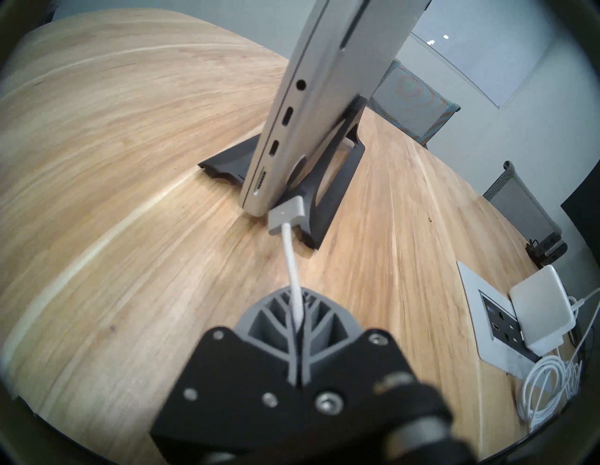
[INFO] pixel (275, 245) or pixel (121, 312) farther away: Pixel (275, 245)
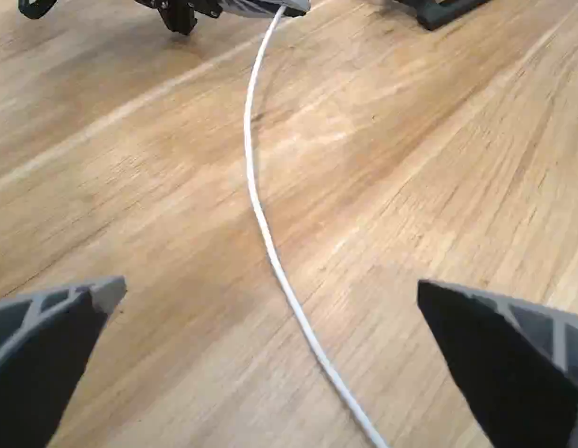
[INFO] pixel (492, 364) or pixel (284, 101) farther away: Pixel (284, 101)
